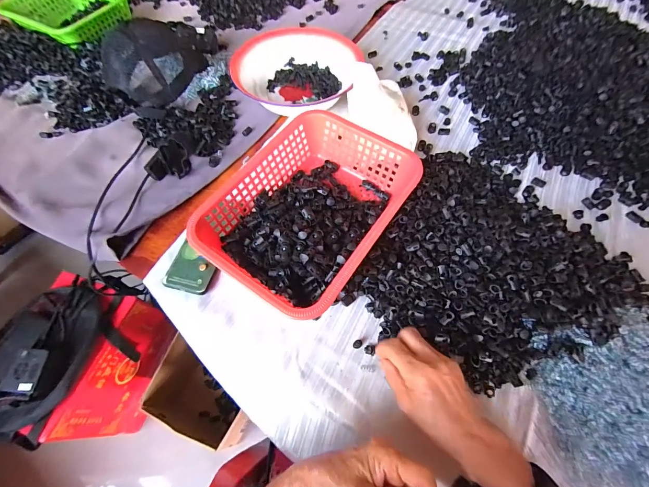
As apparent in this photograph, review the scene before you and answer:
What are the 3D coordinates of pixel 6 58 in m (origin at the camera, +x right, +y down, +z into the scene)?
(-0.731, -0.423, 0.688)

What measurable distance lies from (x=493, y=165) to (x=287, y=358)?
1.508 ft

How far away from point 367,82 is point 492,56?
0.915 ft

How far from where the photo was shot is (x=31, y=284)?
1020 millimetres

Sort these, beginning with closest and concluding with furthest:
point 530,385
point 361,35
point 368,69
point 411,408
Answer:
point 411,408
point 530,385
point 368,69
point 361,35

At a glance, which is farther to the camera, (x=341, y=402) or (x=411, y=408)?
(x=341, y=402)

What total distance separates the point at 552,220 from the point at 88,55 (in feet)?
3.190

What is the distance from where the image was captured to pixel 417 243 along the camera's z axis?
17.01 inches

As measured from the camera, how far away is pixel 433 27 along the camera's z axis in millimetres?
736

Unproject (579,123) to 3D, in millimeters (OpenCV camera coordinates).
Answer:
(422, -199, 518)

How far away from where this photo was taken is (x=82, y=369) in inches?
22.58

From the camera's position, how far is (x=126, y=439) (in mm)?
1991

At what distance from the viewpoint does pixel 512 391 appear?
369 millimetres

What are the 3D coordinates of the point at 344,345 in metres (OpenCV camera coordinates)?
(0.026, 0.135, 0.405)

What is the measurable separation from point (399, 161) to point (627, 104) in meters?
0.395

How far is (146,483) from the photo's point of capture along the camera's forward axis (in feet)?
6.771

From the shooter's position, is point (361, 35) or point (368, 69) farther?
point (361, 35)

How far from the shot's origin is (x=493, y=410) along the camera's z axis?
36.1cm

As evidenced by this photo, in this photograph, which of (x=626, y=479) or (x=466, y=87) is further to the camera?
(x=466, y=87)

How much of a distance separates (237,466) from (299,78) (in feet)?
2.287

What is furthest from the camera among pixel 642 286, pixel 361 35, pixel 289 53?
pixel 361 35

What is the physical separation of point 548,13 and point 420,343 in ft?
2.722

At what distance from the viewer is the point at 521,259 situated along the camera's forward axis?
404mm
